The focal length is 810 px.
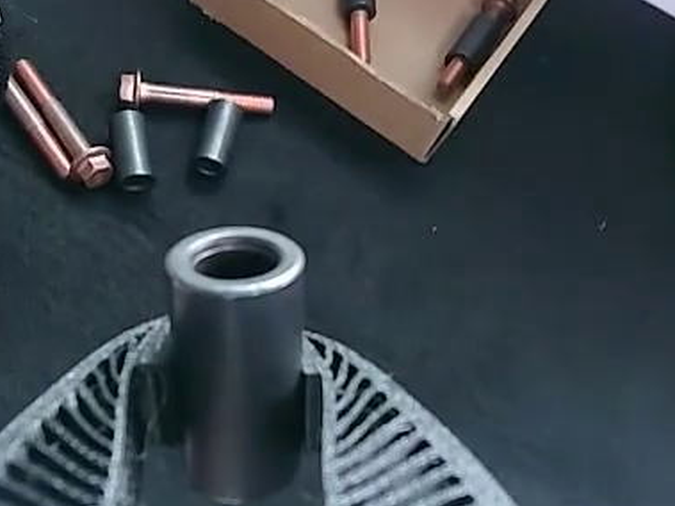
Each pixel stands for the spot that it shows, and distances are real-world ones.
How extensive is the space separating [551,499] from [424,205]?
0.150 m

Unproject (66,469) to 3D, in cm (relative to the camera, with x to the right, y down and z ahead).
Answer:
(-3.3, 2.7, 9.9)

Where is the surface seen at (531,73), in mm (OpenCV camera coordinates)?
(113, -105, 481)

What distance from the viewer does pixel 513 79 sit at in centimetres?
47.6

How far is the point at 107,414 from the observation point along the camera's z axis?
10.9 centimetres

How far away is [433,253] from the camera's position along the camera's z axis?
0.412 metres

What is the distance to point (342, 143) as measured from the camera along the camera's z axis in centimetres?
43.0

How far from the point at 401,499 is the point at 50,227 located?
312 mm

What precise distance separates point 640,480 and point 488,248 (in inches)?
4.90

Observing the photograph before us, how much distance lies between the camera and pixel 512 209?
17.12 inches

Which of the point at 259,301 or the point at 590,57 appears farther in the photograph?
the point at 590,57

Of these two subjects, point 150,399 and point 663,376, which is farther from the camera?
point 663,376

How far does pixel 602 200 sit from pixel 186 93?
9.06 inches

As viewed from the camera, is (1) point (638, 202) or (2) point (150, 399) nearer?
(2) point (150, 399)

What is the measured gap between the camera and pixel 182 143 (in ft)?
1.340

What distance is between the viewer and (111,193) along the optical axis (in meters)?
0.387

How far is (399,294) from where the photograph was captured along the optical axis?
397 mm
